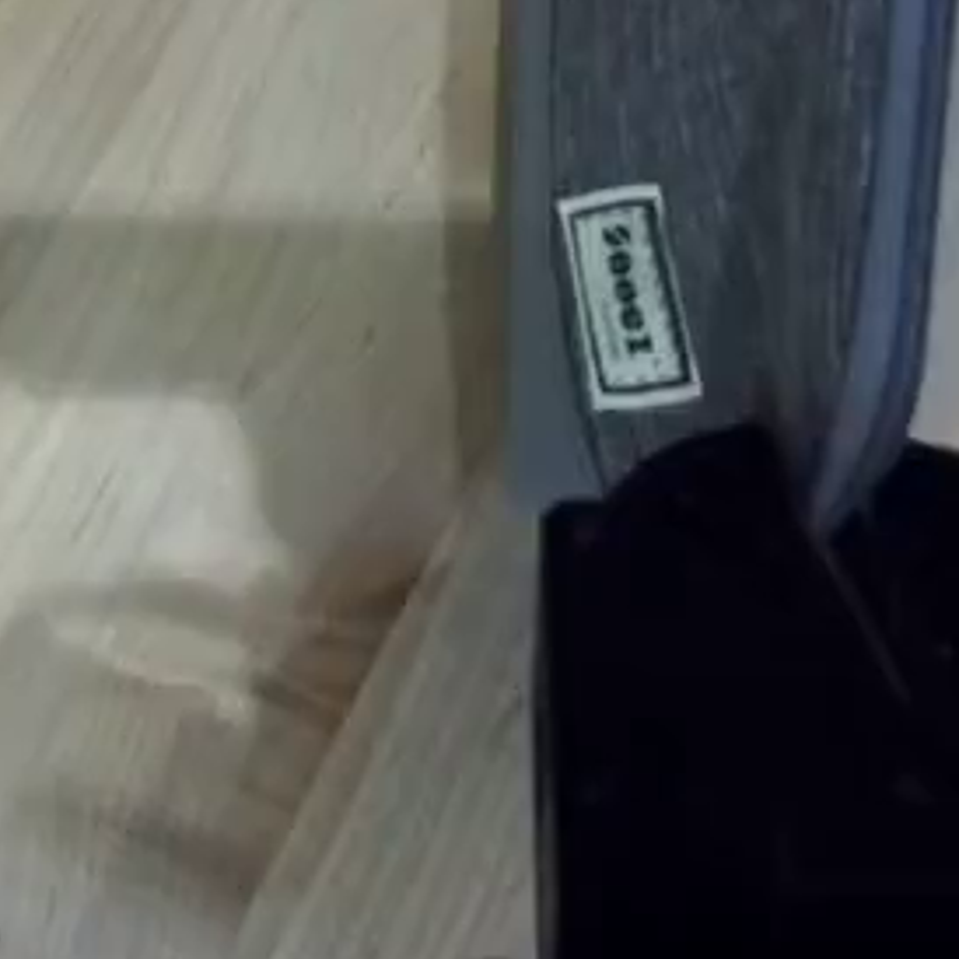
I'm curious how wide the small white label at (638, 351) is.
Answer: It measures about 0.7 in.
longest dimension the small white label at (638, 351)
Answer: Approximately 1.4 in.
